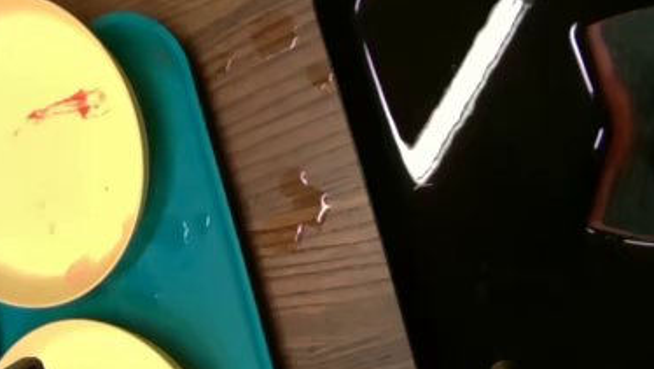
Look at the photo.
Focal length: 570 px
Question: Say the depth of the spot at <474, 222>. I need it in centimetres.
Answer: 27.4 centimetres

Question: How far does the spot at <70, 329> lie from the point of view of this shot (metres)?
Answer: 0.319 metres

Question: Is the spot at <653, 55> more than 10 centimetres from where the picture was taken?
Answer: Yes

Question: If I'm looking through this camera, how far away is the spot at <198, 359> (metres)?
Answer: 0.317 metres

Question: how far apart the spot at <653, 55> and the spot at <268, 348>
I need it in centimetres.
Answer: 22.2 centimetres

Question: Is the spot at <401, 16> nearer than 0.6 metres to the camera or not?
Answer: Yes

